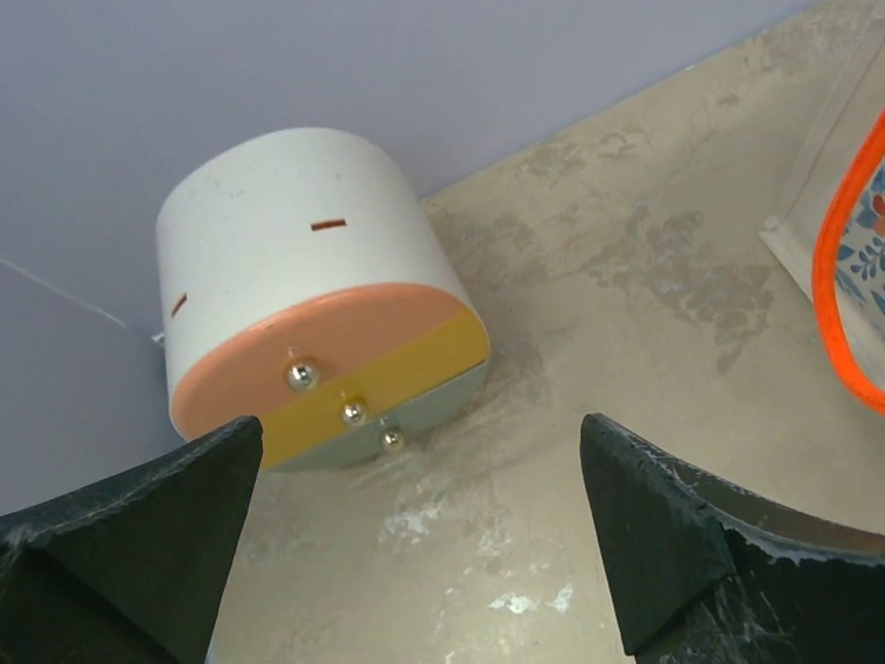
1. Please report the left/right offset of the orange handle near (x=840, y=220) from the gripper.
Right: 24.6 cm.
2. How far to go forward till I'm level with the orange handle near (x=840, y=220)?
18.5 cm.
